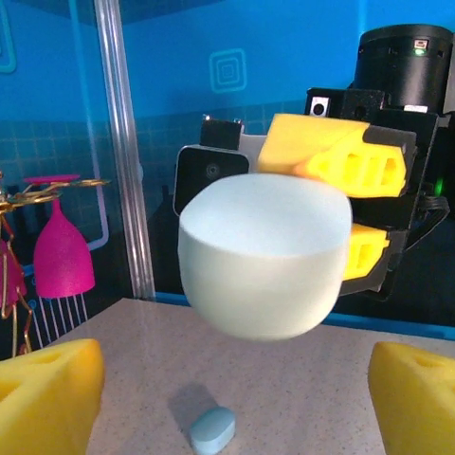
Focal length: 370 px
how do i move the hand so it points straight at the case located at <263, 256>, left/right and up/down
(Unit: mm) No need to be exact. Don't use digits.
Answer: Right: six millimetres, up: thirty millimetres.
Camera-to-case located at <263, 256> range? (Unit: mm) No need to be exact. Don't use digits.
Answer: Eighty-two millimetres.
